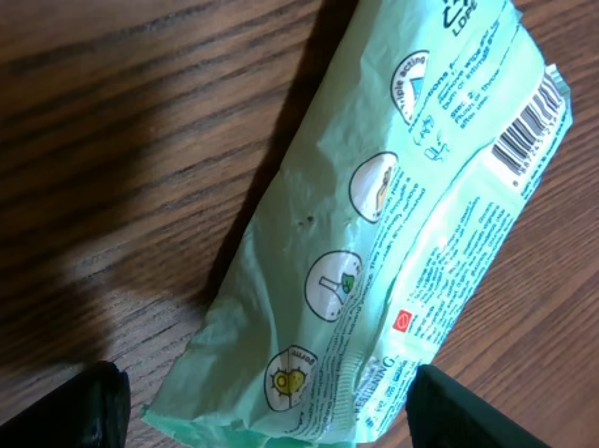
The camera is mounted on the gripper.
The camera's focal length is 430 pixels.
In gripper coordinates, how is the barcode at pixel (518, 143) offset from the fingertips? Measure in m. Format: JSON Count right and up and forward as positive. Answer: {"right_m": 0.063, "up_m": 0.048, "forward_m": 0.030}
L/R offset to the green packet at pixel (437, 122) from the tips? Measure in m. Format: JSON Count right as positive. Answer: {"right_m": 0.038}
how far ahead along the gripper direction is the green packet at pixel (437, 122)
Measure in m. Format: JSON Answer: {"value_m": 0.020}
